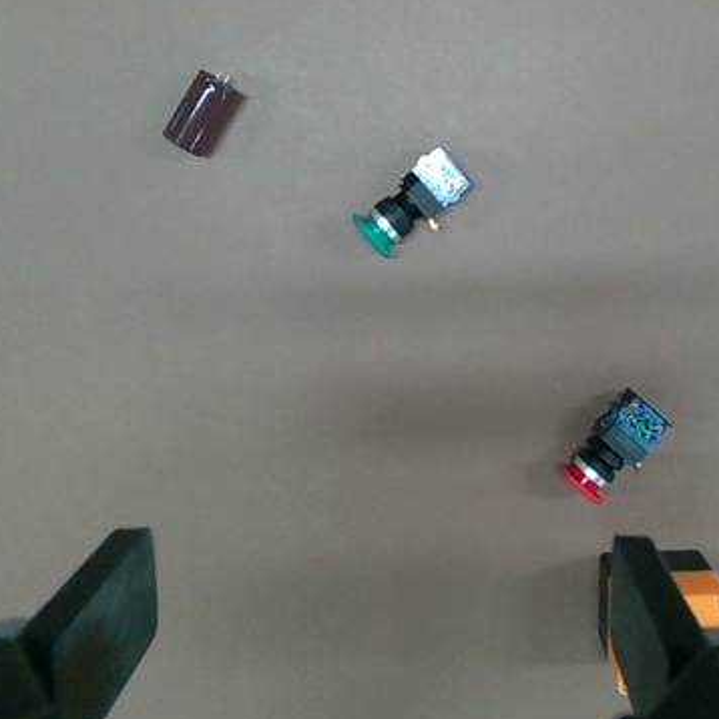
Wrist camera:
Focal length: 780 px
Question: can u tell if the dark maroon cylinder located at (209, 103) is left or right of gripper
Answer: left

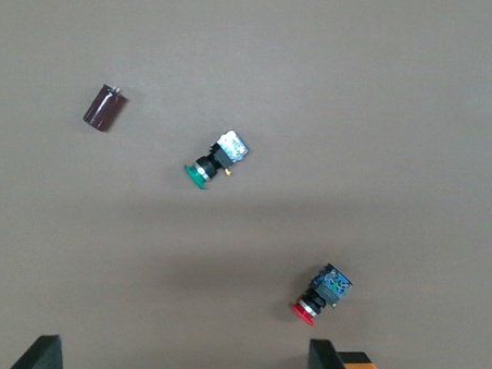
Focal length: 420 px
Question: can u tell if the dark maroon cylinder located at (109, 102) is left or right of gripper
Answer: left

